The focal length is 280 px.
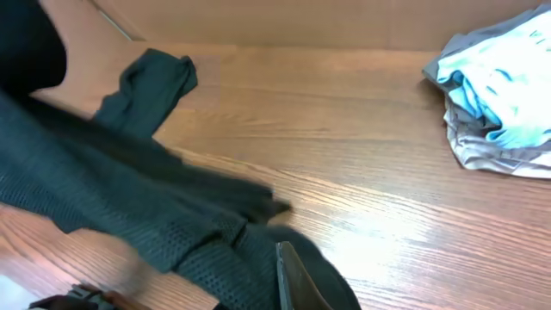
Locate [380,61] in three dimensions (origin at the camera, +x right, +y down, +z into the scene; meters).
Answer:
(0.261, -0.225, 0.678)

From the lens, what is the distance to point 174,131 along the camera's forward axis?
0.760 metres

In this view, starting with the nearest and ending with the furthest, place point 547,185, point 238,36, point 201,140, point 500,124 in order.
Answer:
point 500,124 → point 547,185 → point 201,140 → point 238,36

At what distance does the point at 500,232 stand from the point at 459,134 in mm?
178

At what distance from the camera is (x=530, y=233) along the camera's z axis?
0.442 meters

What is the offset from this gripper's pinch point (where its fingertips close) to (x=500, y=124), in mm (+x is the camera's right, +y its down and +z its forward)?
(347, -80, 327)

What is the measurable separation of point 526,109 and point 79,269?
3.016 ft

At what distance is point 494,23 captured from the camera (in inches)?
21.79

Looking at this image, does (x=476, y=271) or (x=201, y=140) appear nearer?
(x=476, y=271)

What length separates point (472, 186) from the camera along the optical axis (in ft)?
1.628

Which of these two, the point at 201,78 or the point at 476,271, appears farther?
the point at 201,78

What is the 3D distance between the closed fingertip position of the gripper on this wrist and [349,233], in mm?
459

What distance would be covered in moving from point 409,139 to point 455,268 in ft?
0.812

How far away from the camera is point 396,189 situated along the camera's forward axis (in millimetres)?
531

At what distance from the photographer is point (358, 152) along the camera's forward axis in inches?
23.03

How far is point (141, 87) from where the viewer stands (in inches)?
34.33

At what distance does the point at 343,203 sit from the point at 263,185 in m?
0.171

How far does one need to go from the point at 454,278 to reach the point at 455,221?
0.093 meters

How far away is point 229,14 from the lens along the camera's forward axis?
754 millimetres

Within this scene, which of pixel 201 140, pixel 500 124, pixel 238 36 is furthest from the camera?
pixel 238 36

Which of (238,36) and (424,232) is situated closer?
(424,232)

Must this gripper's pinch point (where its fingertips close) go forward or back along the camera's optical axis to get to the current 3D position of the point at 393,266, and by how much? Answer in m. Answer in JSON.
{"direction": "forward", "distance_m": 0.379}

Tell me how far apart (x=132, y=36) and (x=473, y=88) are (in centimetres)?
106.4

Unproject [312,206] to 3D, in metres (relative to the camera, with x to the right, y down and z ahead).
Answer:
(0.078, 0.105, 0.561)

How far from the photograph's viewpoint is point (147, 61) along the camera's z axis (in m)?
0.913

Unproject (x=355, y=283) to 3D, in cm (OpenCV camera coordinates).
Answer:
(14.2, 22.3, 47.7)

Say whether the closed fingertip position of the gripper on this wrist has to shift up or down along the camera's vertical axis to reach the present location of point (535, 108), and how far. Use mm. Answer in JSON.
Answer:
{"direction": "up", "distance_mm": 102}
